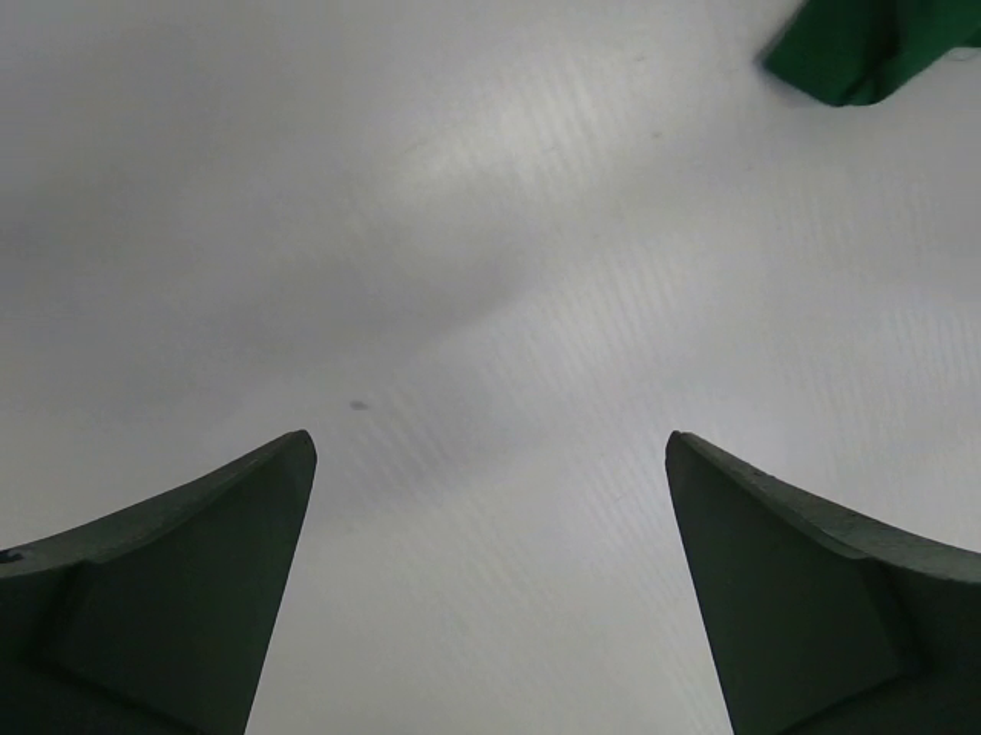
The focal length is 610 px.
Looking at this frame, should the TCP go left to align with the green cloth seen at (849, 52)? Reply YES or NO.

NO

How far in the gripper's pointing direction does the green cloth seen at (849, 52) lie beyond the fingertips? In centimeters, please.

11.4 cm

